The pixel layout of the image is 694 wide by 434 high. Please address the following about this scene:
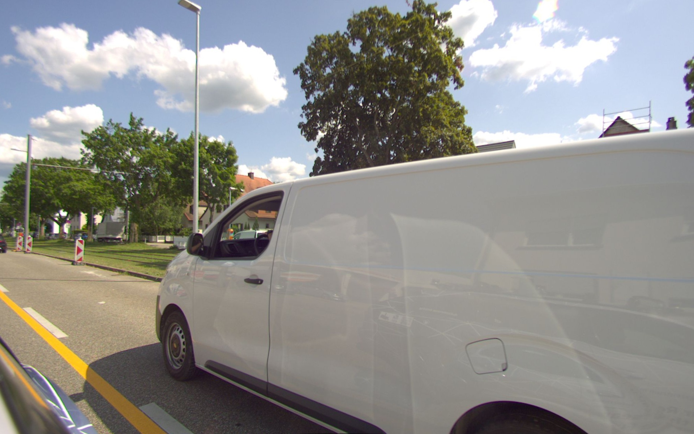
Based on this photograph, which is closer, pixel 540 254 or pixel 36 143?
pixel 540 254

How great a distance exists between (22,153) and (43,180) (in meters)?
33.6

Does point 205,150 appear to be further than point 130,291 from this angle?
Yes

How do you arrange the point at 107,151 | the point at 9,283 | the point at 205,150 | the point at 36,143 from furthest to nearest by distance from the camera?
the point at 107,151, the point at 36,143, the point at 205,150, the point at 9,283

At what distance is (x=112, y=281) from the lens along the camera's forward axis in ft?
40.8

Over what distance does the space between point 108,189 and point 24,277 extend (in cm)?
3488

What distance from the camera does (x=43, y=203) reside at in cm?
5995

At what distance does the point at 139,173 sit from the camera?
45050 millimetres

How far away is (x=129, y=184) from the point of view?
3987cm

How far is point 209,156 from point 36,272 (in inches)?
646

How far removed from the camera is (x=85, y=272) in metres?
15.3

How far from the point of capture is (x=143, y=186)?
38852mm

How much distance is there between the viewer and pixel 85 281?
1227cm

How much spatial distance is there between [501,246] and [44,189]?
7616 cm

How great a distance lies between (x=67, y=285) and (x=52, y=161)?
218 ft

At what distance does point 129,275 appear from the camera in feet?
44.4

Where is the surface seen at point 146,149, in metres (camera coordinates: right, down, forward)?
(-21.46, -7.03, 39.58)

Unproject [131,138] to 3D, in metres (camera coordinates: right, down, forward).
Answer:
(-24.04, -8.62, 41.28)

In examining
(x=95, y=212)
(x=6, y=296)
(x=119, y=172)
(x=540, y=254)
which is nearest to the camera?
(x=540, y=254)

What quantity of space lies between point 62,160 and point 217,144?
49.9 m

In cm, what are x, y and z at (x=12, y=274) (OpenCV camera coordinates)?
(-1262, 219, 1383)

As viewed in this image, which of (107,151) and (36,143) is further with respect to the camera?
(107,151)

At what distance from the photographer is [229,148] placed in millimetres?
30784
